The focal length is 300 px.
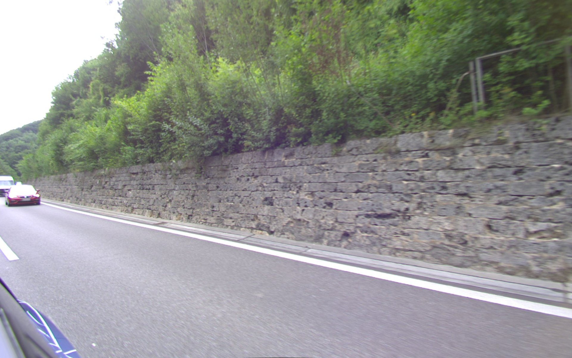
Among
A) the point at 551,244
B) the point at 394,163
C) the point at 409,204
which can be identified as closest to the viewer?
the point at 551,244

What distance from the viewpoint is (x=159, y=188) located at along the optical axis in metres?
12.2

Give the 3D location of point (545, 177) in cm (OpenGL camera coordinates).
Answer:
(381, 1, -430)

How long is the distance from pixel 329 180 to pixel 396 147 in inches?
62.9

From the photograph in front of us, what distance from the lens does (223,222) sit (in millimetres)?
8844

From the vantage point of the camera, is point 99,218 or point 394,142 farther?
point 99,218

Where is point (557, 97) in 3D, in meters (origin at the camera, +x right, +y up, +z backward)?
(4.07, 1.15, -4.38)

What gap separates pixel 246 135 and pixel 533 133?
23.5 feet

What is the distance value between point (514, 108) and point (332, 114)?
3321 mm

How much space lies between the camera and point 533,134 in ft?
14.8

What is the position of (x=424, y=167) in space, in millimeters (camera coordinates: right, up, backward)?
(2630, 193, -5462)

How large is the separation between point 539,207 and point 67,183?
28.9 m

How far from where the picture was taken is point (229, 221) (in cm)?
872

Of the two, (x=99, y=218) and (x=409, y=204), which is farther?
(x=99, y=218)

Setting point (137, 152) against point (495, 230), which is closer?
point (495, 230)

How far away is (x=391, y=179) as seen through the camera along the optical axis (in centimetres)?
576

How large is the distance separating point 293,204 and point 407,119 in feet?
10.3

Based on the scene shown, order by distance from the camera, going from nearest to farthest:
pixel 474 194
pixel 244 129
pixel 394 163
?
pixel 474 194
pixel 394 163
pixel 244 129

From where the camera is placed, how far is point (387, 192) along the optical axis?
19.0ft

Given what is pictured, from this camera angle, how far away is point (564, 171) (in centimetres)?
416

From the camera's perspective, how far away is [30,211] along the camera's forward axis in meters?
17.4

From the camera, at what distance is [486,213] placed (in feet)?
15.3

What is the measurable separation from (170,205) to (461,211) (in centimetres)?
971
